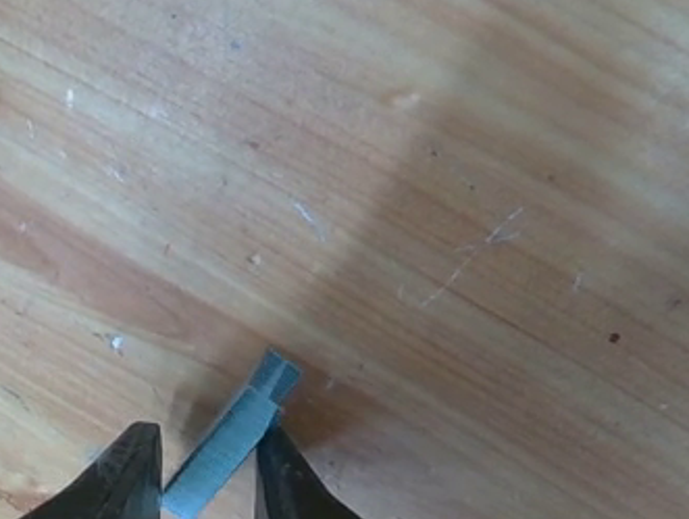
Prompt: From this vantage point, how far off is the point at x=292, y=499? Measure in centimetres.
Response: Roughly 10.3 cm from the viewpoint.

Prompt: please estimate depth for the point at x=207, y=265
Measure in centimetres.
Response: Roughly 13.6 cm.

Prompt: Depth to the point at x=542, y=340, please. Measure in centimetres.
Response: That's 12.8 cm.

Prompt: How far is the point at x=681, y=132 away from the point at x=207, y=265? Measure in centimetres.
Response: My estimate is 7.3 cm.

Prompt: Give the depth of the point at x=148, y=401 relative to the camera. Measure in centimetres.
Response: Approximately 15.0 cm.

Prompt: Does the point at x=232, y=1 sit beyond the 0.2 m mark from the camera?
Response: no

